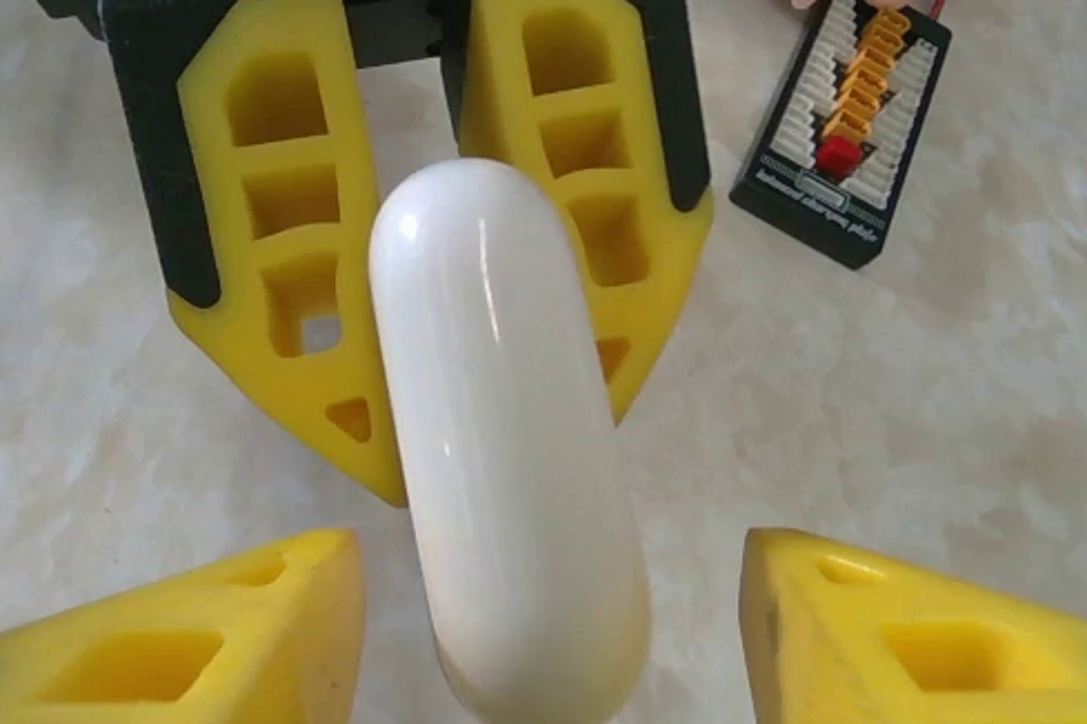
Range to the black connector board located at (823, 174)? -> Maybe 38.4 cm.
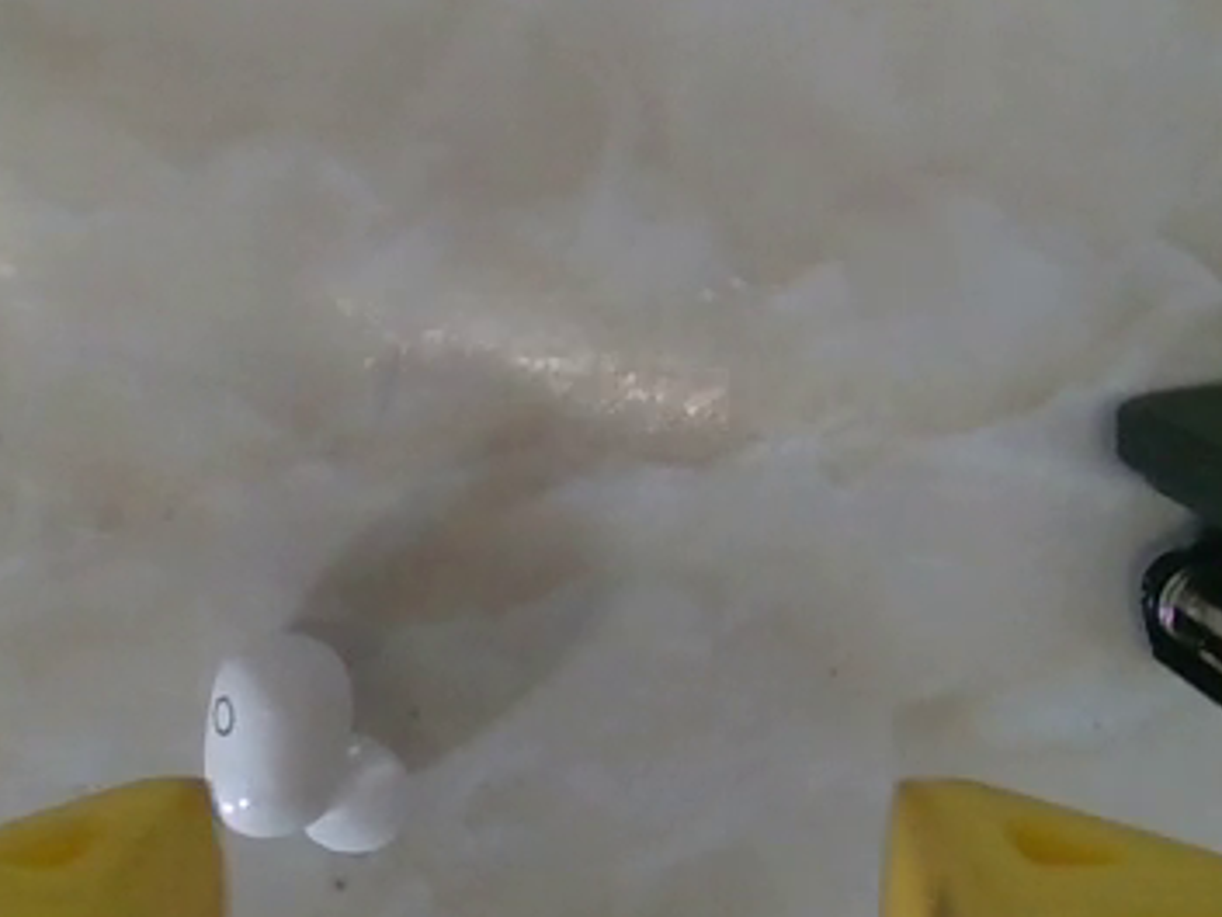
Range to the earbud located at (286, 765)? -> Maybe 14.2 cm.
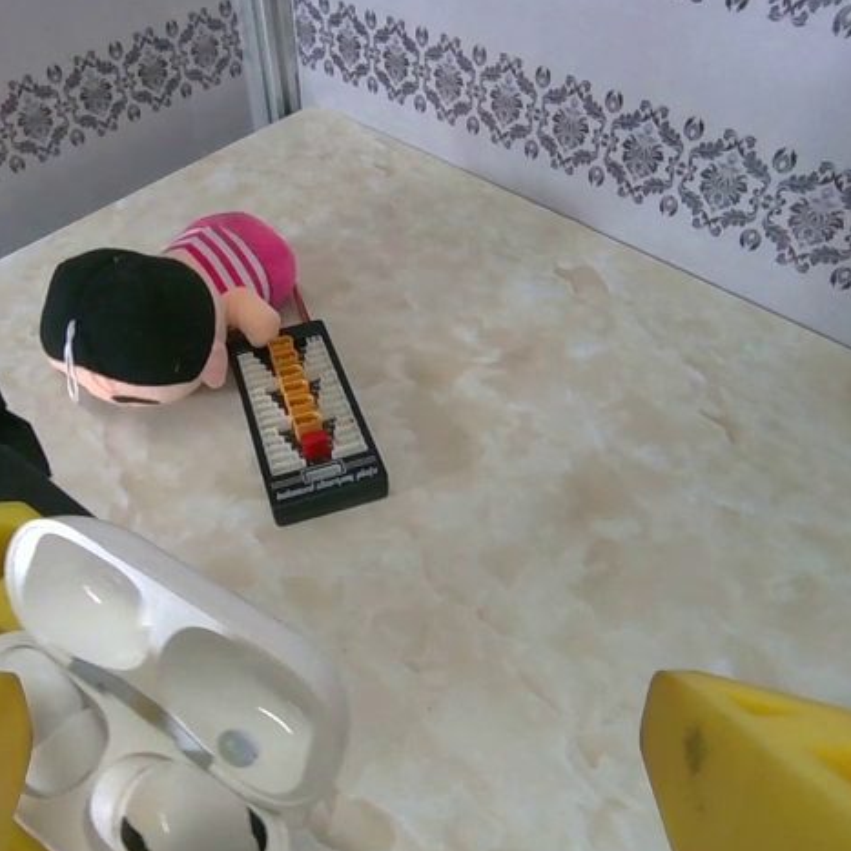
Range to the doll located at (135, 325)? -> Maybe 40.1 cm.
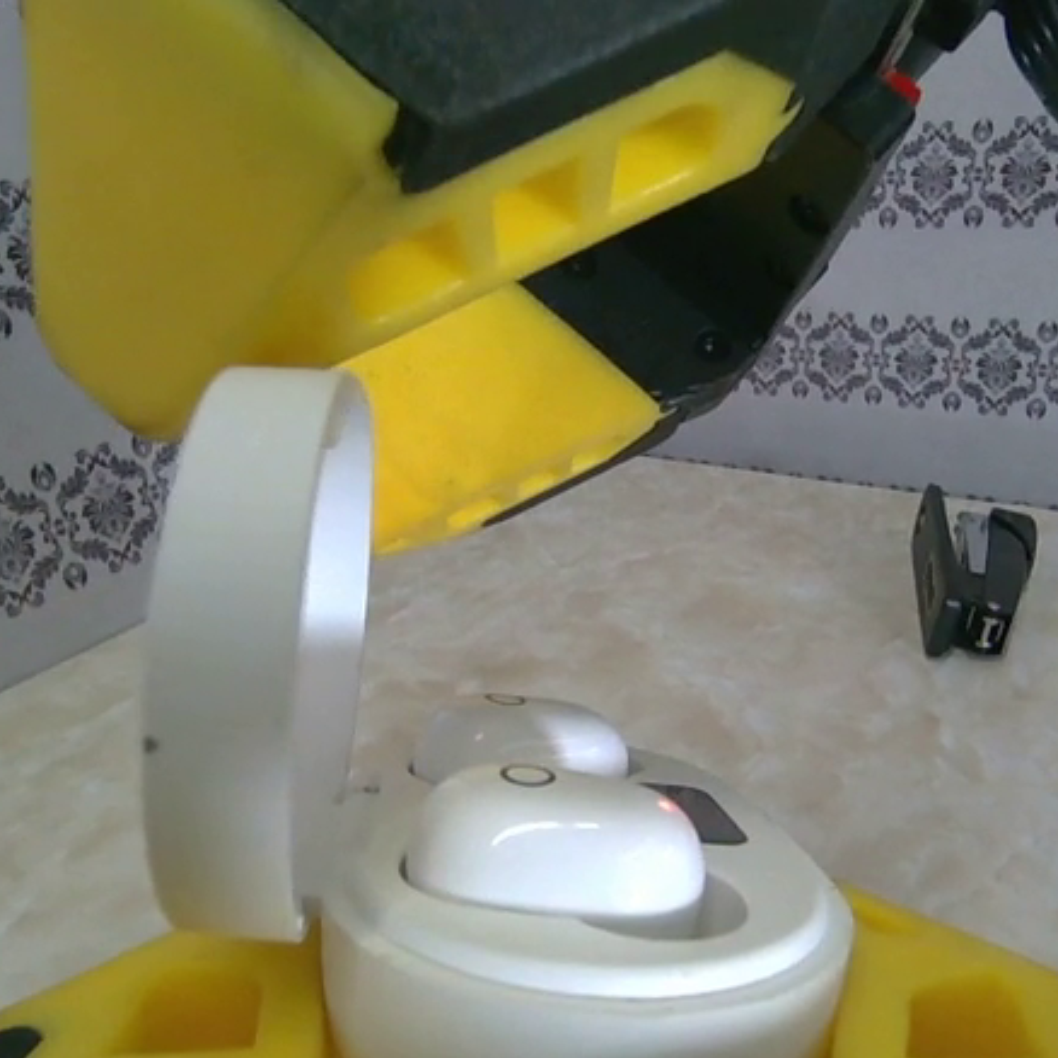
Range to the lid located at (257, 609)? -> Maybe 5.0 cm.
